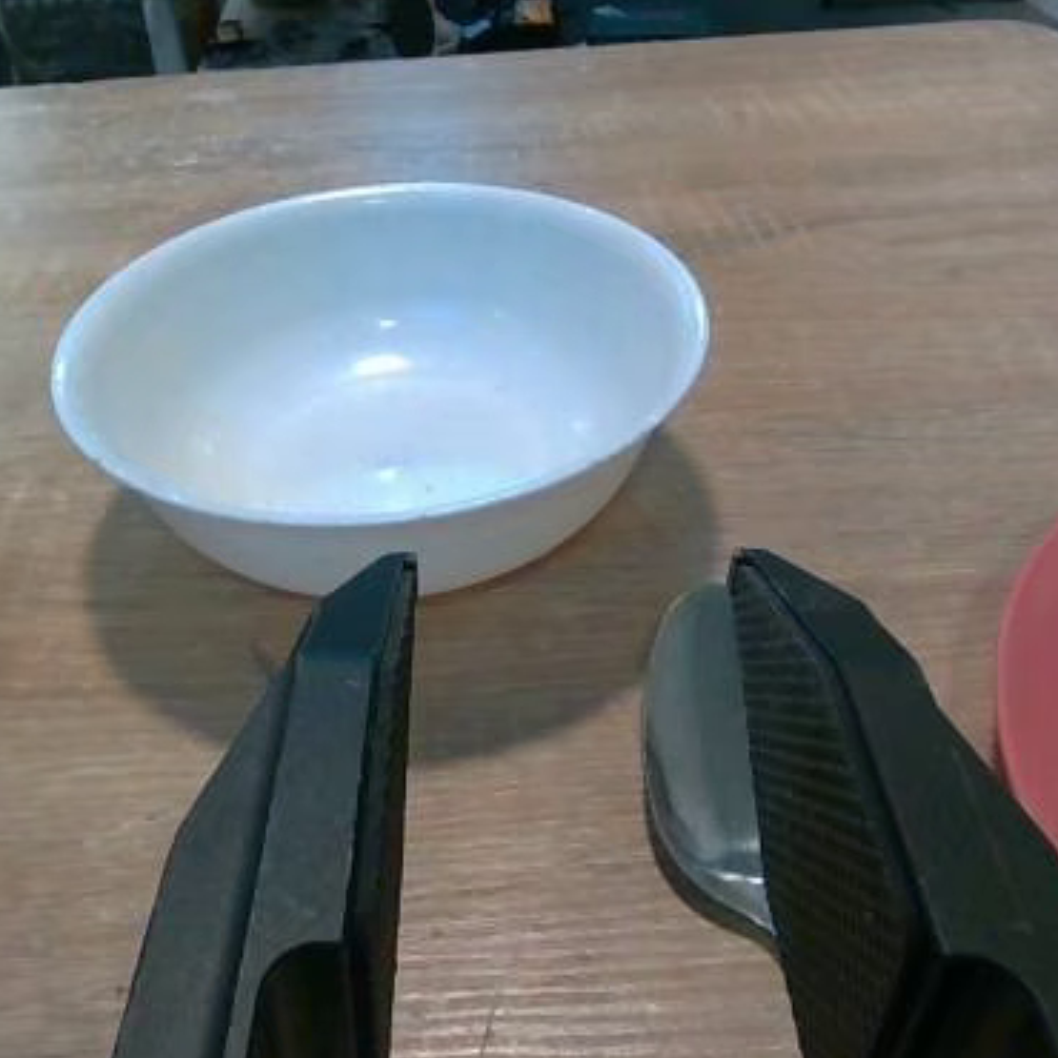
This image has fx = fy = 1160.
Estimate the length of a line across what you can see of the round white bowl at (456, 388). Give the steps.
Real size ≈ 14.0 cm
Edge pixels: (50, 388), (693, 388)
Size in pixels = 693 - 50 = 643 px
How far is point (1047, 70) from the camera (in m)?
0.524
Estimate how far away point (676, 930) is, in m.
0.202
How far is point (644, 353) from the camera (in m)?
0.291
